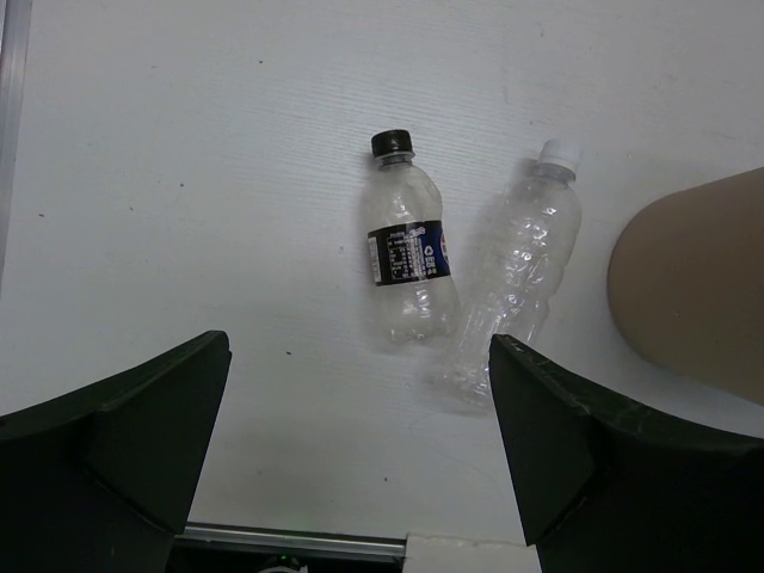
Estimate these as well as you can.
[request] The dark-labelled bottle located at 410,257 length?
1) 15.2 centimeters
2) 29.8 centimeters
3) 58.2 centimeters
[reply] 1
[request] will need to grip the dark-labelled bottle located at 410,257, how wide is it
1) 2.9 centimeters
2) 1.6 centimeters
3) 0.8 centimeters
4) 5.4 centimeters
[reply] 4
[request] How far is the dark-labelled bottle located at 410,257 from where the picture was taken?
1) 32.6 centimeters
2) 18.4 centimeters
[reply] 1
